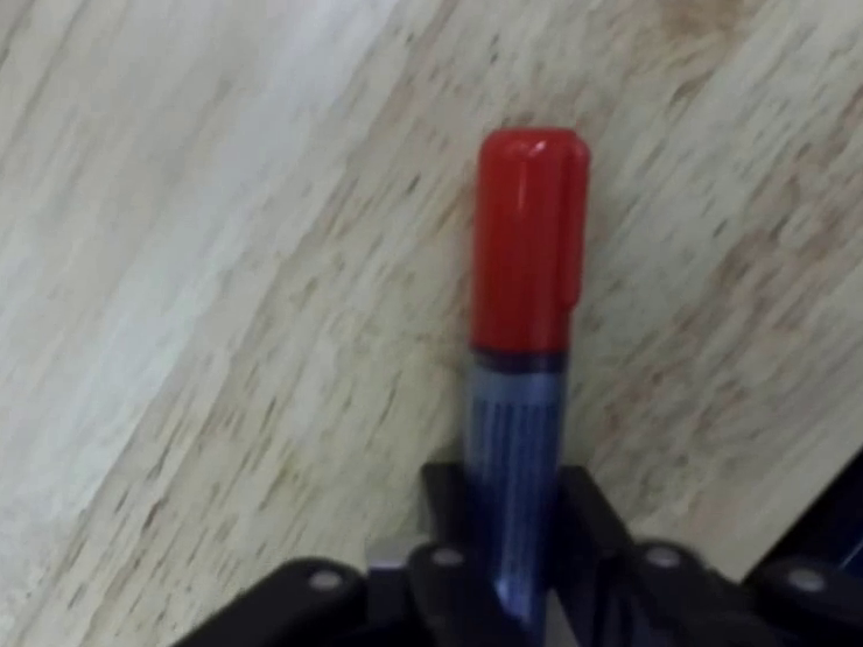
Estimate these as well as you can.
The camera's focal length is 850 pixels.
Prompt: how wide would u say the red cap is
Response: about 1.8 centimeters

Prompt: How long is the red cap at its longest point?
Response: about 3.7 centimeters

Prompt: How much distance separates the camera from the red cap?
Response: about 13.8 centimeters

